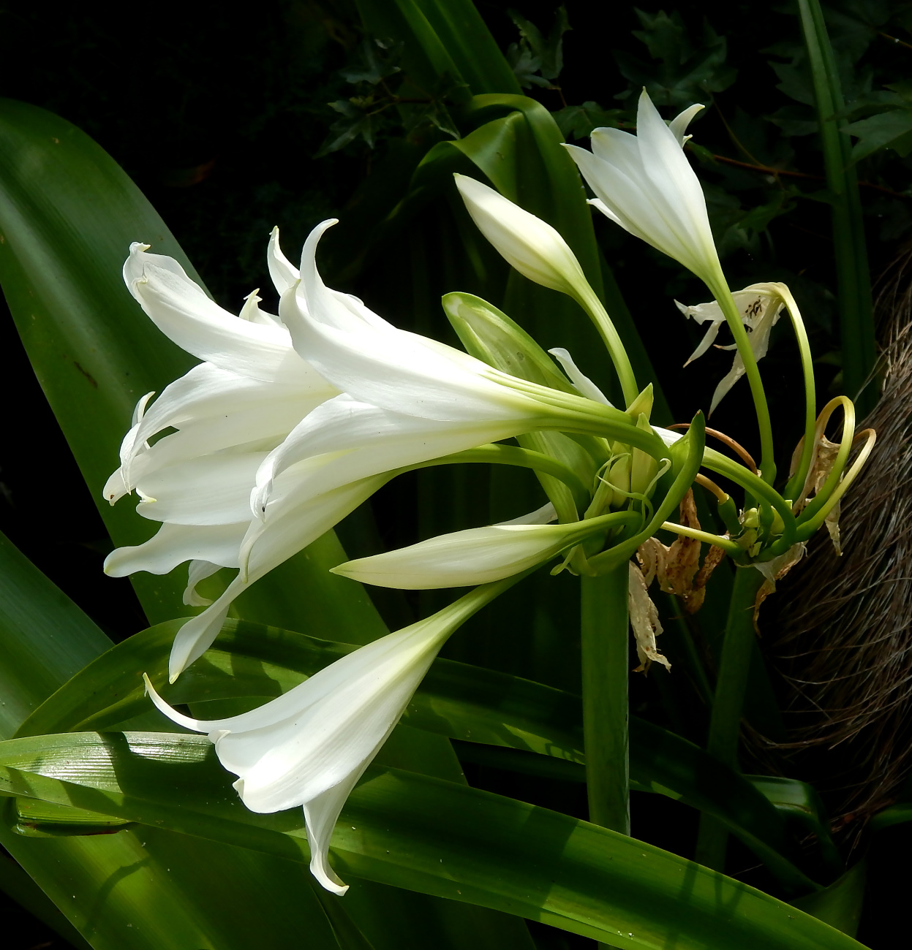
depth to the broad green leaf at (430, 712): 54 cm.
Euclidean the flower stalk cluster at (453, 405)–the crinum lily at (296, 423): 7 cm.
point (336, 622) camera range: 59 cm.
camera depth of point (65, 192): 64 cm.
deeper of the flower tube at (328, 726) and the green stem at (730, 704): The green stem.
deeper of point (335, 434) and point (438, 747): Point (438, 747).
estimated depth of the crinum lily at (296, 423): 44 cm.
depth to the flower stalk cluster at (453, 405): 40 cm.
